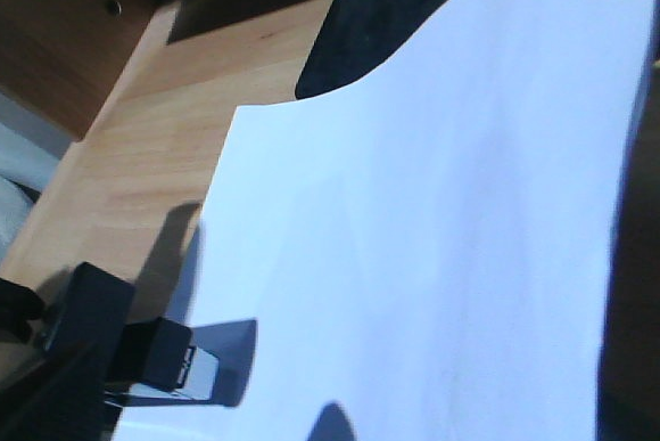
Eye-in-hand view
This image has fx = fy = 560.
[request] How much further along its pointing direction must the tool tip go to reach the level of the paper?
[reply] 10.2 centimeters
[request] Which way, and how far, should the hand shift sideways to be centered on the paper?
[reply] right 4.4 centimeters
